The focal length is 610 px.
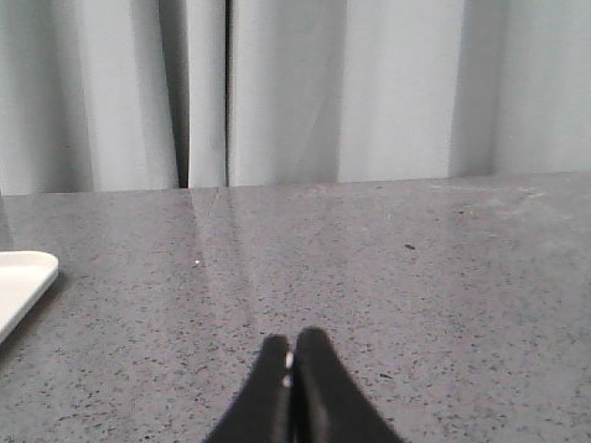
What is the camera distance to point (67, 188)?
26.63 inches

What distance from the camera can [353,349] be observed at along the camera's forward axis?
333 millimetres

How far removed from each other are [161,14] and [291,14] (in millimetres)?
130

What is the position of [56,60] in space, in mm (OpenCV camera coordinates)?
(-248, -167, 631)

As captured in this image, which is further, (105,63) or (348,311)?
(105,63)

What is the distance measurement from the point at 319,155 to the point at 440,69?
15.6 centimetres

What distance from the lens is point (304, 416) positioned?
0.091m

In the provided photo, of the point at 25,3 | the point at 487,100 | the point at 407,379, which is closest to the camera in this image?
the point at 407,379

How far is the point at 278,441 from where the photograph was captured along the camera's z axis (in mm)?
78

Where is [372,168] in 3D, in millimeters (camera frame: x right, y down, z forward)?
(86, -59, 682)

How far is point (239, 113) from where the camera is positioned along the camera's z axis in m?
0.624

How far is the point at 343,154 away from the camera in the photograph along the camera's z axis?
2.254ft

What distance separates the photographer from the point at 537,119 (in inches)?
26.34

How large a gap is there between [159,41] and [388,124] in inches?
9.96

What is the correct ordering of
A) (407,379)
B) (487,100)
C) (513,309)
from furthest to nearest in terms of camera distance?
(487,100)
(513,309)
(407,379)

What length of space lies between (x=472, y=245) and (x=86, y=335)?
284 mm

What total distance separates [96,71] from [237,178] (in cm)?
17.9

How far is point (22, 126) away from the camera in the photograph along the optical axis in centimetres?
62.8

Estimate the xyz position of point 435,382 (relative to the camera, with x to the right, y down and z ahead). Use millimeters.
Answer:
(68, 79, 301)

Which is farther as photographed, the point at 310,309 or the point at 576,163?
the point at 576,163

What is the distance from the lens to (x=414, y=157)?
65.8 centimetres

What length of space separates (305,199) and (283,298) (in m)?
0.211

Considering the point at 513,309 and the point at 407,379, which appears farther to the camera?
the point at 513,309
